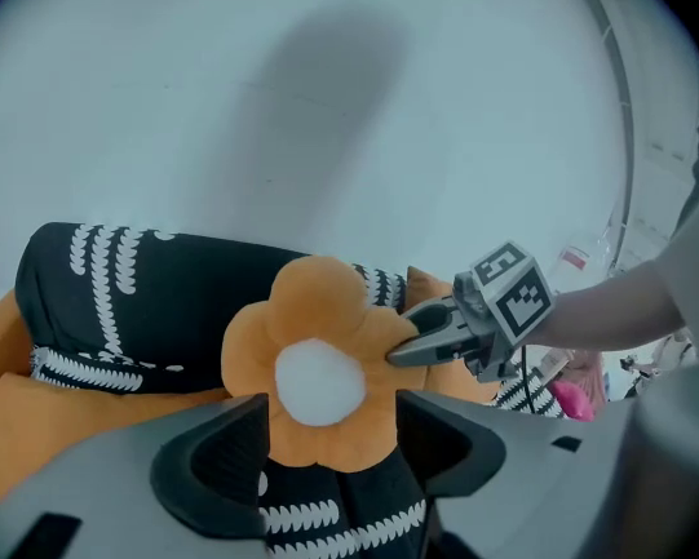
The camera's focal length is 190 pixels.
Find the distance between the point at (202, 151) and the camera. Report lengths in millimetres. Approximately 260 millimetres.
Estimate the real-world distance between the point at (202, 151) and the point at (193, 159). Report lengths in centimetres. Approximately 2.1 centimetres.
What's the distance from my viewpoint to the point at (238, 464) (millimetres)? Approximately 48 millimetres.
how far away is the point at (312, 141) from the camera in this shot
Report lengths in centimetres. Approximately 32.7 centimetres.
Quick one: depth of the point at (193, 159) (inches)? Approximately 10.2 inches.
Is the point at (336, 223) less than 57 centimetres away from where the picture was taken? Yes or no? Yes.
